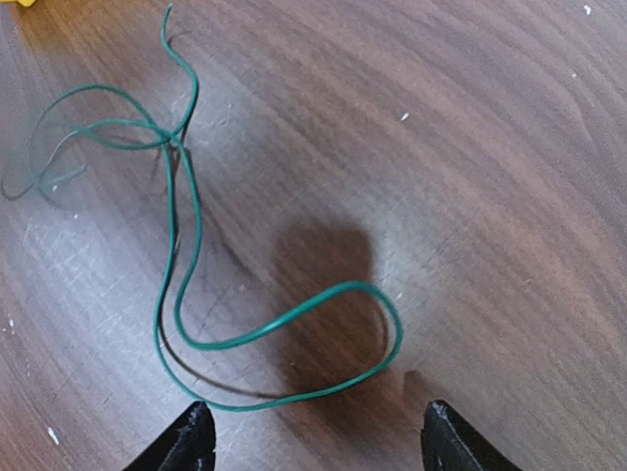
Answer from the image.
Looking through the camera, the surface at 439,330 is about 12.3 cm away.
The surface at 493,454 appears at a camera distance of 6.1 cm.
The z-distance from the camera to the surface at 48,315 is 13.7 cm.
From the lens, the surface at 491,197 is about 12.6 cm away.
